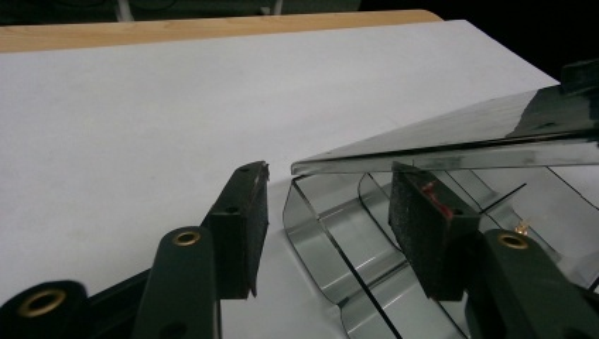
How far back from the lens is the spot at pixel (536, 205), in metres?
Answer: It's about 0.228m away.
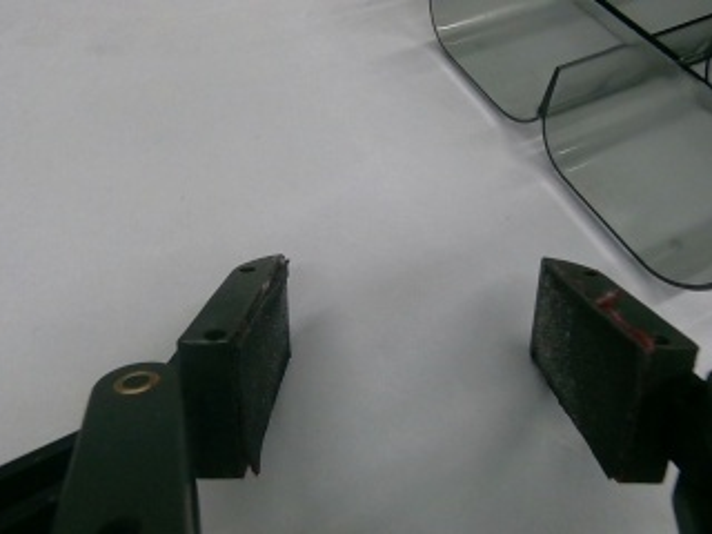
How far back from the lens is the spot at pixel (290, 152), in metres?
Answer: It's about 0.140m away.
